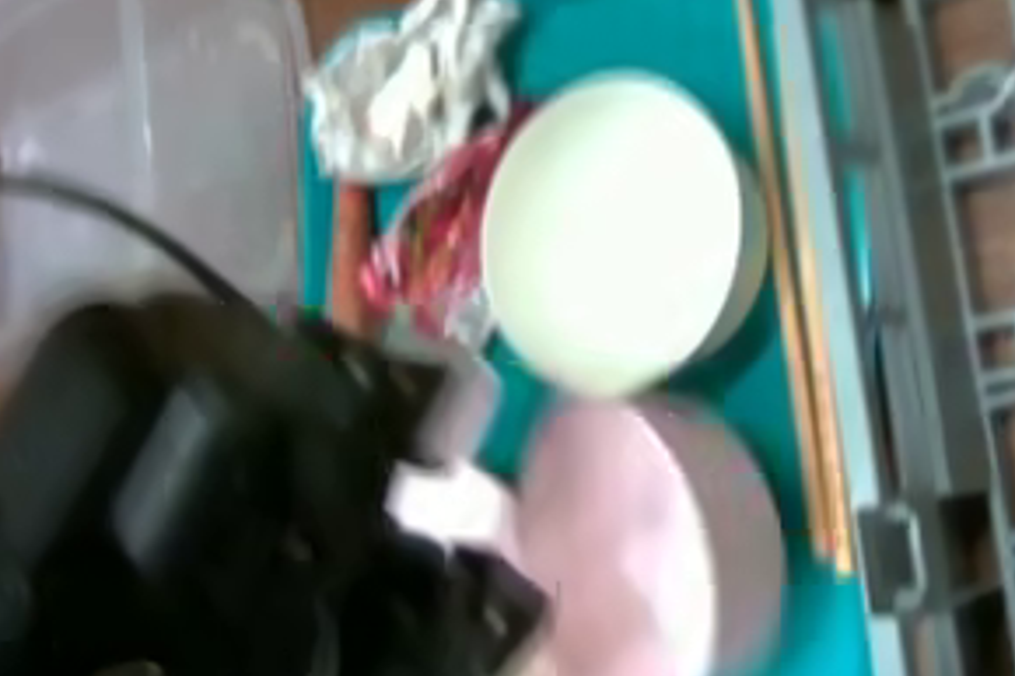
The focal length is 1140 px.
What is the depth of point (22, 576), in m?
0.242
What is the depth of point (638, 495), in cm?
40.5
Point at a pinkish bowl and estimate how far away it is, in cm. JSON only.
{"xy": [649, 534], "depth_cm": 40.3}
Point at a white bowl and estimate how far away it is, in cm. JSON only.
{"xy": [624, 246], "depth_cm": 42.6}
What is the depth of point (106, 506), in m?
0.250
